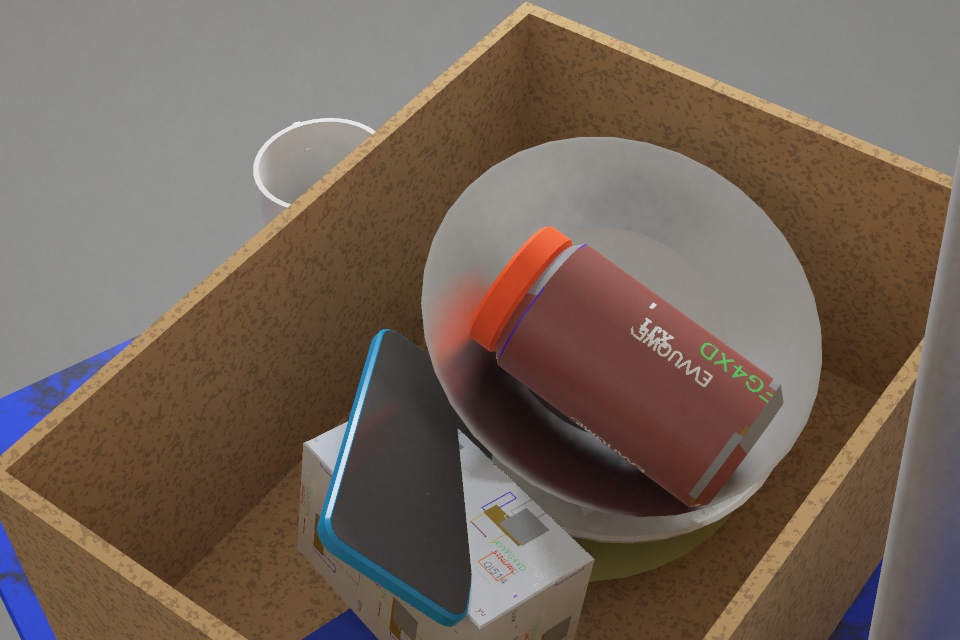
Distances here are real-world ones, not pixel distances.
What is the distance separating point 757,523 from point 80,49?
5.756ft

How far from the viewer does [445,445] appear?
712 millimetres

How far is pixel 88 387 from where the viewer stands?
0.692 m

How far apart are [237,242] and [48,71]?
1.608ft

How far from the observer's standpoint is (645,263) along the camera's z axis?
78.6cm

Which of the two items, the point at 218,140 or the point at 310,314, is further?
the point at 218,140

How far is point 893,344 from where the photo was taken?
0.848 meters

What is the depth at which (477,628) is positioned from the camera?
0.645 meters

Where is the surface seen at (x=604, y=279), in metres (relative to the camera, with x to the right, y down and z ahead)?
(0.056, -0.018, 0.692)

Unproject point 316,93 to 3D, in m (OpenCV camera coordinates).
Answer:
(-0.236, -0.327, 2.236)

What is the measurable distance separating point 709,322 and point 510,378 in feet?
0.363

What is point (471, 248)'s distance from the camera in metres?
0.758

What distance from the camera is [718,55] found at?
2.255m

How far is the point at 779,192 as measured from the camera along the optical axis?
828 mm

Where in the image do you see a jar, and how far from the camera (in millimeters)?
(625, 365), 677 millimeters

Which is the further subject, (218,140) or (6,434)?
(218,140)

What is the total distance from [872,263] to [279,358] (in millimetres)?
315

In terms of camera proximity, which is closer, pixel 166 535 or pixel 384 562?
pixel 384 562
